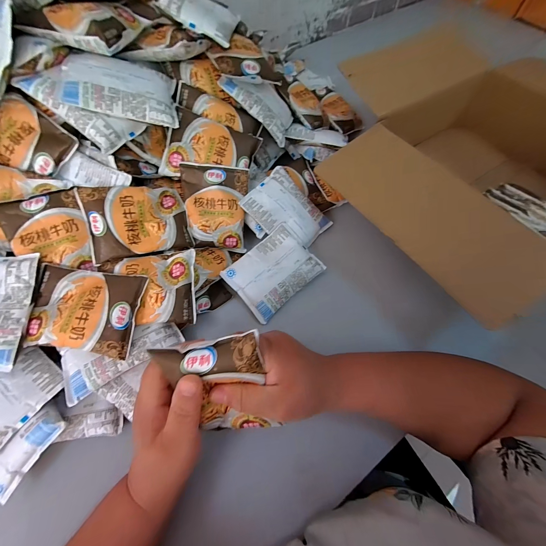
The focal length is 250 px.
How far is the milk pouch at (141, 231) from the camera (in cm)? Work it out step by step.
Edge pixels: (86, 222), (187, 222)
True span ≈ 13.7 cm
Apparent span = 187 - 86 = 101 px
Distance = focal length · true span / apparent span = 250 · 13.7 / 101 = 33.9 cm
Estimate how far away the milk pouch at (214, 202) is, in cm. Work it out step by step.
Edge pixels: (214, 165), (214, 246)
True span ≈ 12.1 cm
Apparent span = 246 - 165 = 81 px
Distance = focal length · true span / apparent span = 250 · 12.1 / 81 = 37.3 cm
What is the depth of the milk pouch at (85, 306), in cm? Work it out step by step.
Edge pixels: (33, 303), (135, 317)
True span ≈ 12.3 cm
Apparent span = √((135 - 33)² + (317 - 303)²) = 103 px
Distance = focal length · true span / apparent span = 250 · 12.3 / 103 = 29.9 cm
